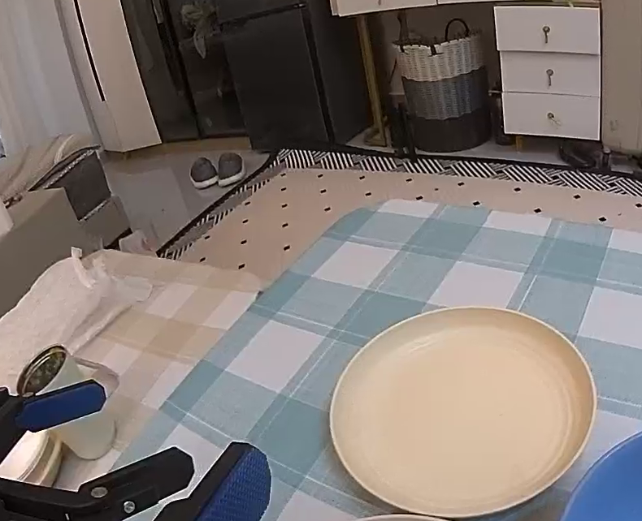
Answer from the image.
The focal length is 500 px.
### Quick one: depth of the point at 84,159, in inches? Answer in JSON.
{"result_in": 68.7}

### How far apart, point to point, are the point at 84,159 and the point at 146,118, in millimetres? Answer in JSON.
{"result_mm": 1590}

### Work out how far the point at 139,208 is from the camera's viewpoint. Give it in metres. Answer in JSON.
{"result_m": 2.572}

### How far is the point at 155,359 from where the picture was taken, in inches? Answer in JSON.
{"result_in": 32.7}

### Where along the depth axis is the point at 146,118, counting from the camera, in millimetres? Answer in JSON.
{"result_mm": 3196}

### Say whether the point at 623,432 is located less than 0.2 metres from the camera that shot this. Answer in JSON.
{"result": false}

